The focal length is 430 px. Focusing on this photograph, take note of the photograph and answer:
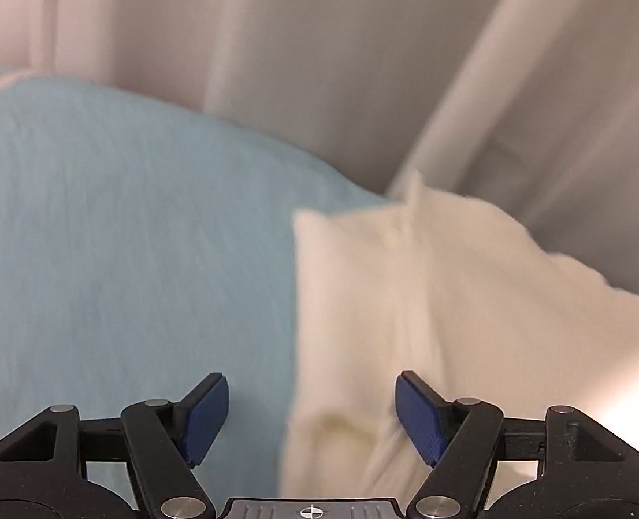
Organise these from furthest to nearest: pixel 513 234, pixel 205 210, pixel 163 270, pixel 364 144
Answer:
pixel 364 144 → pixel 513 234 → pixel 205 210 → pixel 163 270

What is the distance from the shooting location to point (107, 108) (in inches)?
11.49

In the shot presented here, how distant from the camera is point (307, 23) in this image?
0.986ft

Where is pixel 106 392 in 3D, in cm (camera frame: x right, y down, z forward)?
(-8.1, 5.0, 14.4)

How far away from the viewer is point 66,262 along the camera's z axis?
181 millimetres

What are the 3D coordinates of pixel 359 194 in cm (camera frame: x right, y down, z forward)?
(2.8, -4.5, 29.7)

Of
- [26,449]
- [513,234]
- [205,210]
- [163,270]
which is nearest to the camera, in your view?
[26,449]

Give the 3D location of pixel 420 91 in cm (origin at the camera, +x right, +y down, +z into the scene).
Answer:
(8.4, -13.8, 32.8)

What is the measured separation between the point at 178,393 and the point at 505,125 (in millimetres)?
329

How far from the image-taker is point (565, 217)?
387 millimetres

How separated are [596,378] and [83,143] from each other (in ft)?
1.138

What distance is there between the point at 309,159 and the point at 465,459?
0.270 m

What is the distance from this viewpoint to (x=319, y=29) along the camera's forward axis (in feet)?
0.996

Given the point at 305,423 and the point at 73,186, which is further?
the point at 73,186

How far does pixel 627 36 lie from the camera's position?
0.255 meters

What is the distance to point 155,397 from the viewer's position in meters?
0.149

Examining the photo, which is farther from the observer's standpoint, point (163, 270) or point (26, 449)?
point (163, 270)

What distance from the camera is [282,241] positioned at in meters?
0.237

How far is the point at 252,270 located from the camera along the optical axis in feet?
0.702

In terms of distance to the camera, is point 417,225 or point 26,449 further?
point 417,225

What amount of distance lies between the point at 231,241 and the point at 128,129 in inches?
5.28

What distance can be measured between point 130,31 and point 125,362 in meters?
0.305

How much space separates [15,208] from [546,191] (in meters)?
0.430
